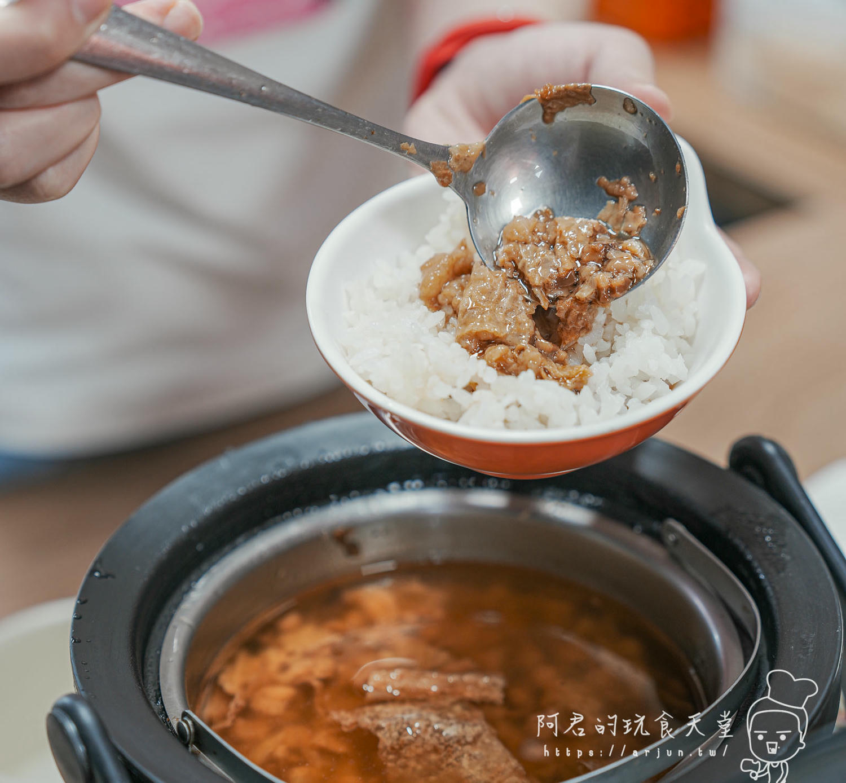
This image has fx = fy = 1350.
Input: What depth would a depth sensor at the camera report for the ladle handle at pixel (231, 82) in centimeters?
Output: 33
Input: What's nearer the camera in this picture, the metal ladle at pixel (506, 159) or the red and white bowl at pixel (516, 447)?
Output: red and white bowl
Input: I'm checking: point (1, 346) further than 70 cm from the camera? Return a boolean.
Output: false
